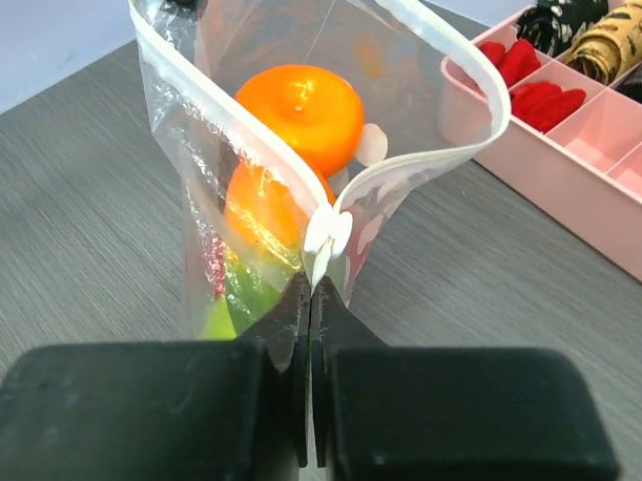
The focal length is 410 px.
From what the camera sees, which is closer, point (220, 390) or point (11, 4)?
point (220, 390)

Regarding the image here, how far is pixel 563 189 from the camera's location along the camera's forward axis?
1.173 ft

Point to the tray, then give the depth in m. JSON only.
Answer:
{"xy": [572, 171], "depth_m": 0.338}

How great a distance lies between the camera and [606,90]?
1.264ft

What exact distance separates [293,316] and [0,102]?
2.143 feet

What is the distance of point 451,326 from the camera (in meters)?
0.347

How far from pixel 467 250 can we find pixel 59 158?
0.469 meters

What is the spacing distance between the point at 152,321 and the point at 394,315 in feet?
0.701

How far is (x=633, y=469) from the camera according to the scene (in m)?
0.285

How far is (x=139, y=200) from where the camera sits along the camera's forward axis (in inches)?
17.31

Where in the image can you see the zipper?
(444, 50)

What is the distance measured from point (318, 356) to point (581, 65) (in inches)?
18.49

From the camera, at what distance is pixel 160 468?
0.096 ft

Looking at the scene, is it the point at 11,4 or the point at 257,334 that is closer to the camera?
the point at 257,334

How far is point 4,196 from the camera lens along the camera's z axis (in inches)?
17.94

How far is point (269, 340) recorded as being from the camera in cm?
8.8

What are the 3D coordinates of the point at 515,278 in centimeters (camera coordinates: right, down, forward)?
(17.3, 3.4, 36.6)

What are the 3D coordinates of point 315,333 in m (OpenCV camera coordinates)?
(-0.001, 0.021, 0.093)

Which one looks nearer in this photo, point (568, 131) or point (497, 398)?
point (497, 398)
